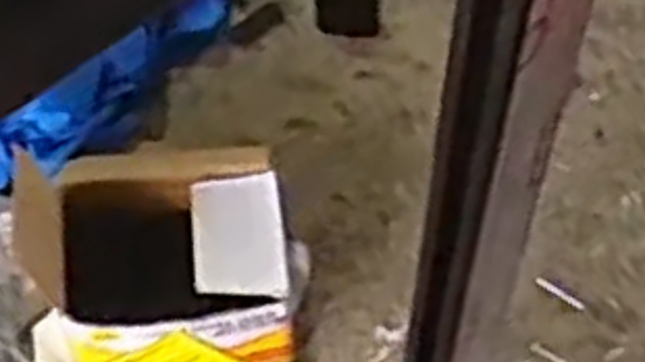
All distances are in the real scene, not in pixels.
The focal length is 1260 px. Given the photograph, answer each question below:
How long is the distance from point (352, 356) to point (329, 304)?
38 millimetres

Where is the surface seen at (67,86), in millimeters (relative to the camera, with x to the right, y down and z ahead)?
(-155, -58, 768)

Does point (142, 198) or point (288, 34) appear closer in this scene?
point (142, 198)

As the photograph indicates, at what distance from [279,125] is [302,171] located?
0.04m

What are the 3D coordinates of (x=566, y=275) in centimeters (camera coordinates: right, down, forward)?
(15.1, 5.8, 77.3)

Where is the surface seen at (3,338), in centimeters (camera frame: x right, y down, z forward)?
(-18.3, 9.0, 72.7)

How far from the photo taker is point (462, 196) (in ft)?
1.39

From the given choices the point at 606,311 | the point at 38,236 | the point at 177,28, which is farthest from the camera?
the point at 177,28

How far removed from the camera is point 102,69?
783 millimetres

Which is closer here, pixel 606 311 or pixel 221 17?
pixel 606 311

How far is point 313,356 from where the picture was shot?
0.74m

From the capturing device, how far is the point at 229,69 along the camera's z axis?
2.865ft

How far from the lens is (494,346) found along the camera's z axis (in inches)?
30.28

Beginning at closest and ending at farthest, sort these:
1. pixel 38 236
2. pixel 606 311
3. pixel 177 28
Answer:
pixel 38 236 < pixel 606 311 < pixel 177 28

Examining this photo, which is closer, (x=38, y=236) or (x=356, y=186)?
(x=38, y=236)

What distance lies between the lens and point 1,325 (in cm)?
73.1

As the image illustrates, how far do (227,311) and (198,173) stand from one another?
92 mm

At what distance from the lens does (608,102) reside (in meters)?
0.85

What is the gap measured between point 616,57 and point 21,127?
1.360 feet

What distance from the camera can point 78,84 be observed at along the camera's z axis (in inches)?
30.41

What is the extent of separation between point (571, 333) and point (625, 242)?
0.07 meters

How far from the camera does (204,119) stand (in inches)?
33.58

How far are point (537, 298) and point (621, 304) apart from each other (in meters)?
0.05
